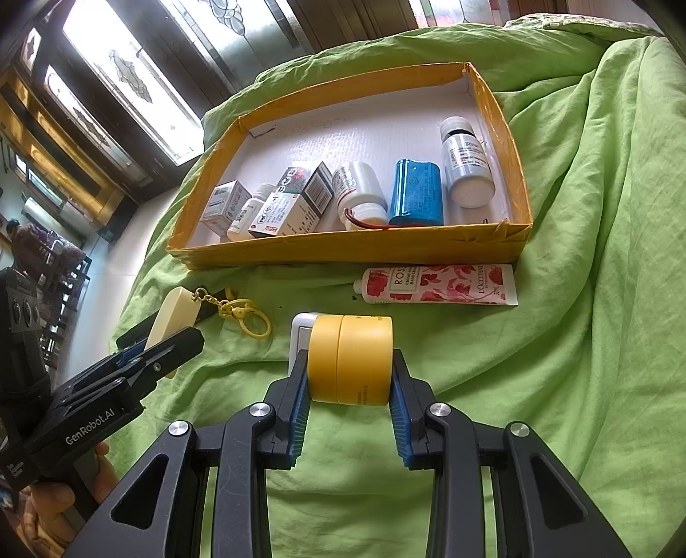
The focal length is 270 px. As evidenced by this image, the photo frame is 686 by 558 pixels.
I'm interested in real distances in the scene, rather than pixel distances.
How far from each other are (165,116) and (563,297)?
1.870 m

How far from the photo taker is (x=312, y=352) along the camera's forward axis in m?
0.100

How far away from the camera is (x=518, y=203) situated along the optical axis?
0.142 metres

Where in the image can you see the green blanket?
[588, 256]

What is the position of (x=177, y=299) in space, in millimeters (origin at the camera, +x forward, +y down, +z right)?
(150, 12, -105)

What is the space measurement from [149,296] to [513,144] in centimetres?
37.6

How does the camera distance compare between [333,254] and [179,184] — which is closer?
[333,254]

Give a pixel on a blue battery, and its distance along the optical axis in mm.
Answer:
(416,194), 171 mm

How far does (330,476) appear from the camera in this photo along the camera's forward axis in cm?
12.1

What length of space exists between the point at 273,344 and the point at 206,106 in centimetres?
149.6

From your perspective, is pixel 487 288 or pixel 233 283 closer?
pixel 487 288

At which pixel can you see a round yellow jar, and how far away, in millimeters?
(351, 360), 96 millimeters

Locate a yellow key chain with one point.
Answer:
(247, 314)

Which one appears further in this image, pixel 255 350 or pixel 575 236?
pixel 255 350

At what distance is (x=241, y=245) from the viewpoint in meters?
0.192

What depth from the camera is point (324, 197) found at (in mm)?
219

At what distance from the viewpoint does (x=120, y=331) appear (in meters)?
0.248

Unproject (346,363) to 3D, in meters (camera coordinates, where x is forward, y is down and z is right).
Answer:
(0.096, 0.031, 0.001)

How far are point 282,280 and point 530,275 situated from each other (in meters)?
0.174

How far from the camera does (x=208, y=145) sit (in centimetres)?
40.2

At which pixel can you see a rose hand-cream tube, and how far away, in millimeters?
(438, 285), 151 millimeters

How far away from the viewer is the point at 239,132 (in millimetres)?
326
